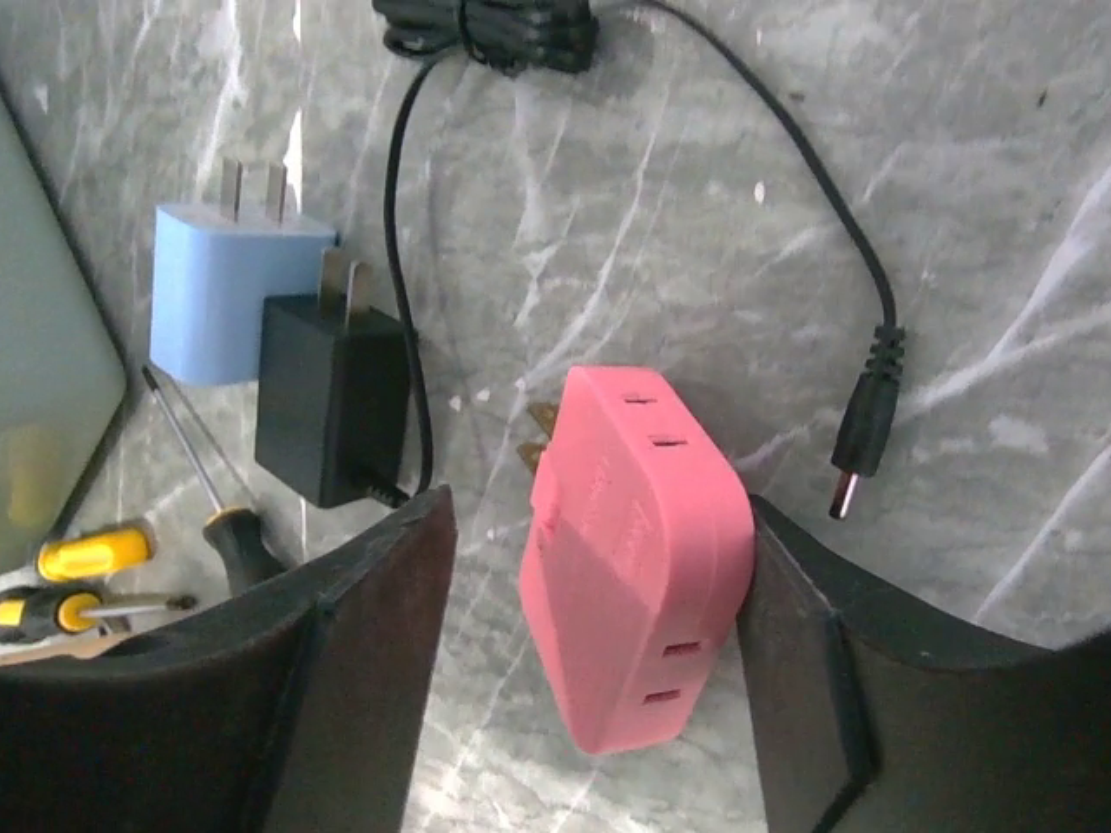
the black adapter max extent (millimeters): 67
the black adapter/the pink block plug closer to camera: pink block plug
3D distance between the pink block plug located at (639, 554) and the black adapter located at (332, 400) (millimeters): 102
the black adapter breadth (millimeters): 39
